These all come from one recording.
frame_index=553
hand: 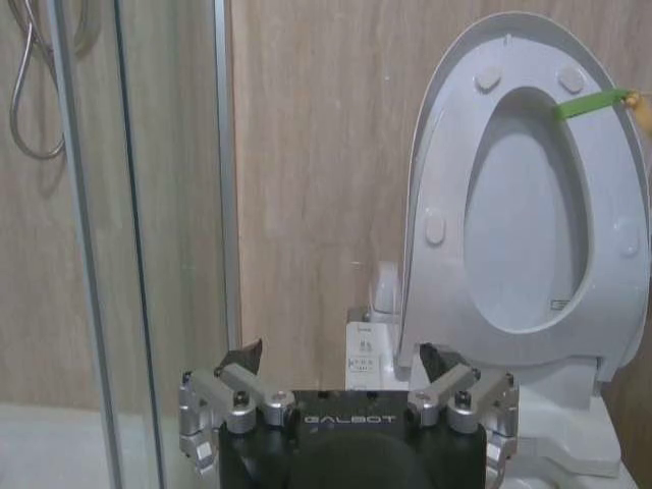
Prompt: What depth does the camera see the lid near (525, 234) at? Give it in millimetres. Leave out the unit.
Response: 594

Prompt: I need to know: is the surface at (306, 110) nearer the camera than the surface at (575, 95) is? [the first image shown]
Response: no

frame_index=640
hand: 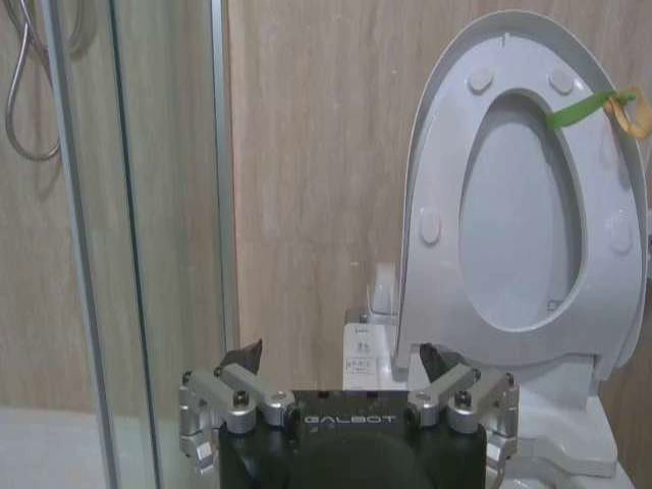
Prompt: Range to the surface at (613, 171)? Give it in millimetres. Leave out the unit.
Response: 529

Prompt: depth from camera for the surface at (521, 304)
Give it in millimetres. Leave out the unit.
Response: 596

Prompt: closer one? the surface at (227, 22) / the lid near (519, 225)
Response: lid near (519, 225)

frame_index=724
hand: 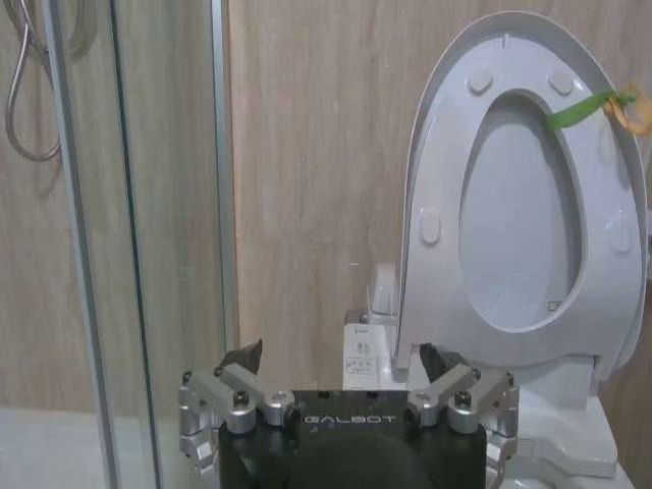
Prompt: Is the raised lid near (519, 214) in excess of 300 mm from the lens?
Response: yes

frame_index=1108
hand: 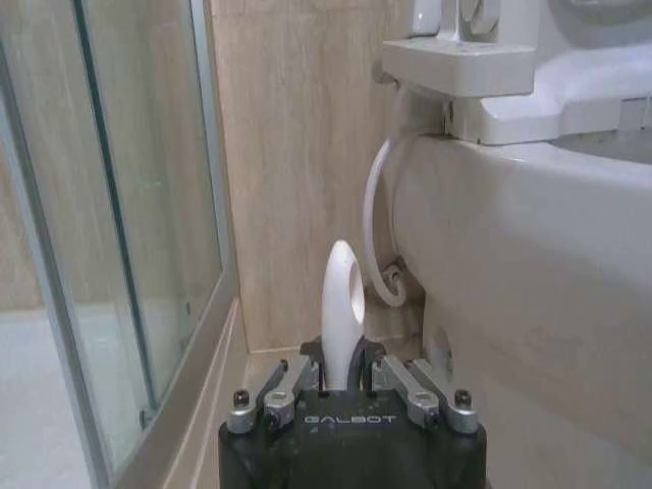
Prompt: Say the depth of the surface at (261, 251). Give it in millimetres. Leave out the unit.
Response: 752

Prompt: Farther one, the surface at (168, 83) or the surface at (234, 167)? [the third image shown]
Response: surface at (234, 167)

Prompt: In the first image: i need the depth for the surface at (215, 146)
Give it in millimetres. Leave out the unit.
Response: 803

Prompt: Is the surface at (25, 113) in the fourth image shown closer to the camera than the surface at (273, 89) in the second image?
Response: yes

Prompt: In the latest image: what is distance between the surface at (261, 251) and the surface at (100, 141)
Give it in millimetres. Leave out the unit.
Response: 426

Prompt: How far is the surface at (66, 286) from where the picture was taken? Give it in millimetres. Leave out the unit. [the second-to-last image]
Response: 946

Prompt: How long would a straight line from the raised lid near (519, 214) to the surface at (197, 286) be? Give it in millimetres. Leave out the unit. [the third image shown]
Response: 677

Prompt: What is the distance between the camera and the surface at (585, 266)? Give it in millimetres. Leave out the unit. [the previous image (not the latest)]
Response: 524

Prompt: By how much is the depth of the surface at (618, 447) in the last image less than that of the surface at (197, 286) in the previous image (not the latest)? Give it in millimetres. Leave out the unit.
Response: 440

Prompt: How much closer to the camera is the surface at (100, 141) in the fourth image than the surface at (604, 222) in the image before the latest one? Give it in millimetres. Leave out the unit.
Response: 173

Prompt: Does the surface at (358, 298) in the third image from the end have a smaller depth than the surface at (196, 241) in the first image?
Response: no

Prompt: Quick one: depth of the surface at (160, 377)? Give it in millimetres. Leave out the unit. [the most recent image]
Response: 455

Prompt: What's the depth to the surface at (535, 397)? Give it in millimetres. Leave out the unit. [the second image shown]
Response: 564

